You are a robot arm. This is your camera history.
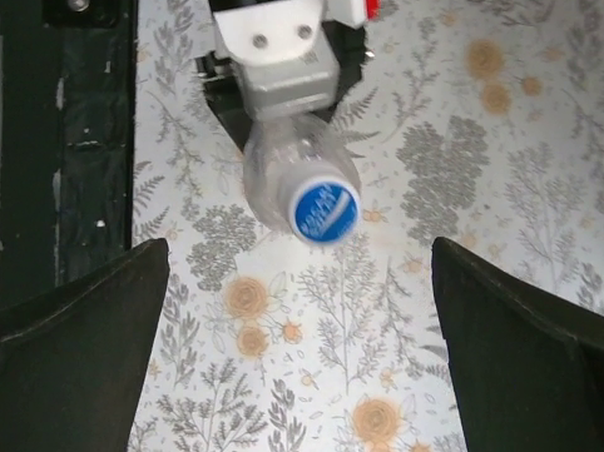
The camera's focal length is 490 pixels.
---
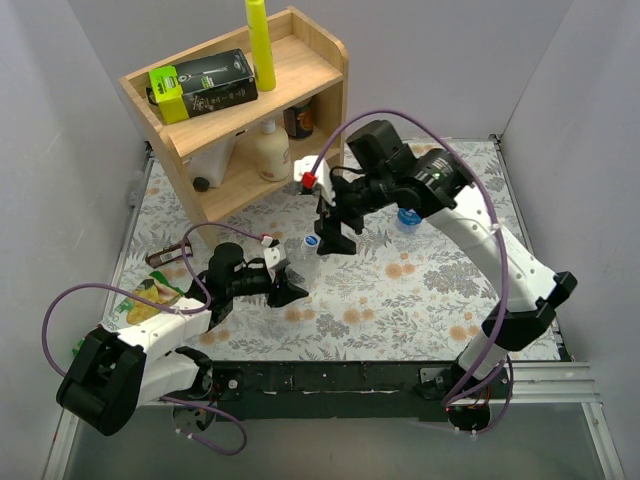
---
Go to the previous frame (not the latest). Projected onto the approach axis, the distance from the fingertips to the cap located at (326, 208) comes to 3 cm.
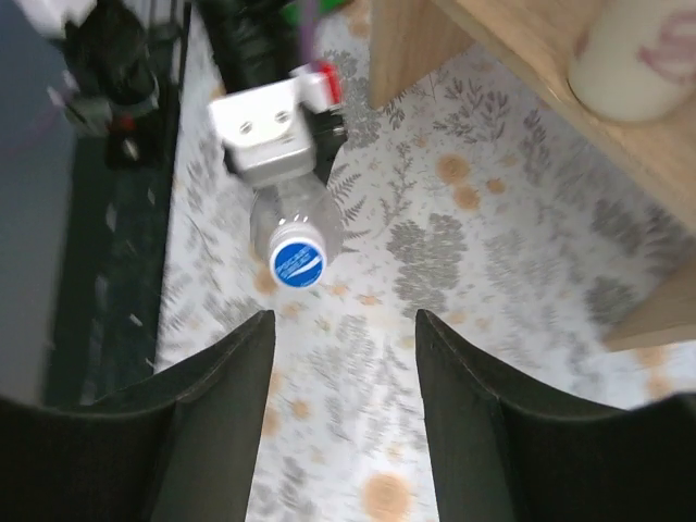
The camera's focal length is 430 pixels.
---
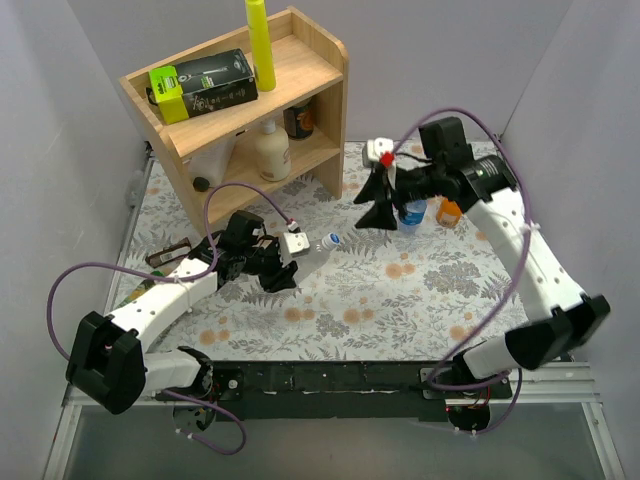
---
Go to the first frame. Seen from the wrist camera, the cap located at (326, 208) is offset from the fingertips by 1 cm right.
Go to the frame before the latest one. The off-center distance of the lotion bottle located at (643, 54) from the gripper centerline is 16 cm right.
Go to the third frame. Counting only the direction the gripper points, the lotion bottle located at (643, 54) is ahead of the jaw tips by 16 cm.
